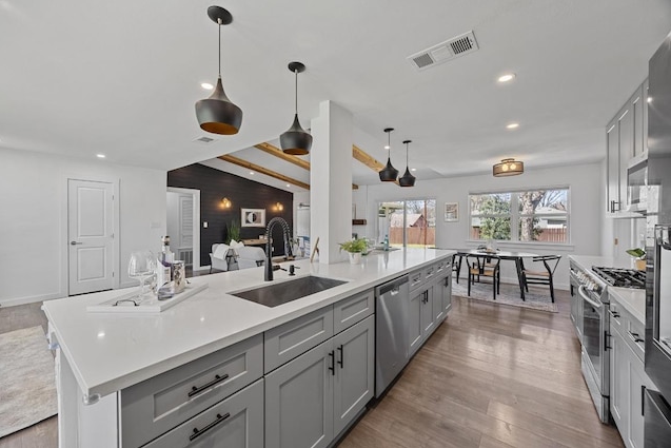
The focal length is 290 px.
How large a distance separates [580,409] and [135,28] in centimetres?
385

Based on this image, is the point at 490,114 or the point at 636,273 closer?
the point at 636,273

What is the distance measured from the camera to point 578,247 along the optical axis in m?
5.55

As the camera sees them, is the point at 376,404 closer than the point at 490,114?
Yes

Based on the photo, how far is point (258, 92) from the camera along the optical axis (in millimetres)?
2578

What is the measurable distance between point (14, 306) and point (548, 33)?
23.7ft

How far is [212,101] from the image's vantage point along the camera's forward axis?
1500mm

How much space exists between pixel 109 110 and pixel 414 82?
310cm

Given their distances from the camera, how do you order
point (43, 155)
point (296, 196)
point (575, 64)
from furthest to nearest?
point (296, 196), point (43, 155), point (575, 64)

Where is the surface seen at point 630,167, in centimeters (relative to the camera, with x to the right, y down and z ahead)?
(226, -44, 219)

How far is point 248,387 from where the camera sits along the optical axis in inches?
42.3

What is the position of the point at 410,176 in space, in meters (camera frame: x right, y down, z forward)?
(1.02, -0.65, 3.90)

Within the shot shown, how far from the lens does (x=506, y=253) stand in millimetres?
4987

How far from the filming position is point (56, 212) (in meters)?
4.82

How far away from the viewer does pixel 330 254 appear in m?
2.80

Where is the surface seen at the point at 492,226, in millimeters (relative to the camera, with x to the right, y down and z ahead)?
(3568, 47, 6496)

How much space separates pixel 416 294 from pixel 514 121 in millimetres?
2321

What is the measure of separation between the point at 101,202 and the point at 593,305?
706cm

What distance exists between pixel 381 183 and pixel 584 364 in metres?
6.46

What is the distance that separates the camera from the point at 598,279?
2047 mm

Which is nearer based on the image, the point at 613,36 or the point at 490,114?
the point at 613,36

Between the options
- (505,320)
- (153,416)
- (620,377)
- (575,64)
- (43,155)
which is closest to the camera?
(153,416)

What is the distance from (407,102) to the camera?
277cm
